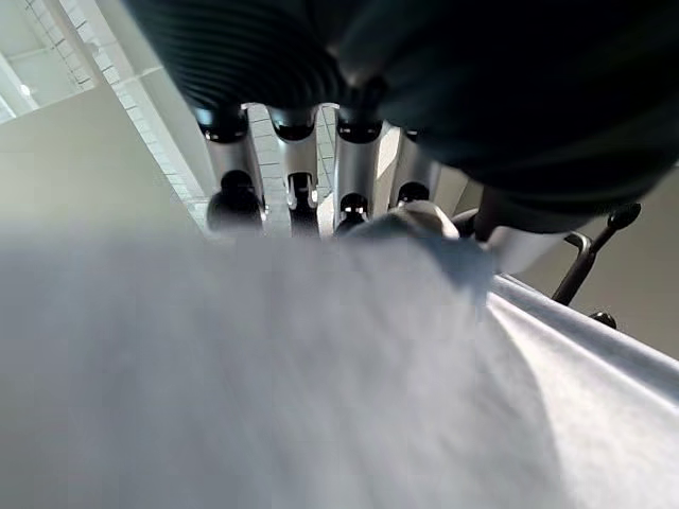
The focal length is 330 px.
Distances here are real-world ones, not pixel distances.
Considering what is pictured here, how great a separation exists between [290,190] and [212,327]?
0.248ft

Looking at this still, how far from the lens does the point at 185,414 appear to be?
70mm

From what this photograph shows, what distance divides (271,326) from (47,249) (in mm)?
100

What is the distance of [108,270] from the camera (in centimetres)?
10.1

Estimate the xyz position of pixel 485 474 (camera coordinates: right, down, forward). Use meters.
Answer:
(0.029, 0.042, 0.070)

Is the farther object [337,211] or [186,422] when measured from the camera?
[337,211]

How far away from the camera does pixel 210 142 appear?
3.99 inches

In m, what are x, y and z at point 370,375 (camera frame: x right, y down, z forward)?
(0.006, 0.025, 0.080)

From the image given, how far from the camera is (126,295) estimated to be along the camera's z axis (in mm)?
93

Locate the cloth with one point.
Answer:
(265, 371)

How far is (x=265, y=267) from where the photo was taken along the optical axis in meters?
0.095

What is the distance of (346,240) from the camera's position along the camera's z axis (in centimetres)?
10.3

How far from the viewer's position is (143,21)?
6.4cm

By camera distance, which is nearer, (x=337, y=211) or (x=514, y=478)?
(x=514, y=478)

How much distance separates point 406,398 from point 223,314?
5.0 centimetres

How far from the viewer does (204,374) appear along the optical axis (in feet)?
0.246
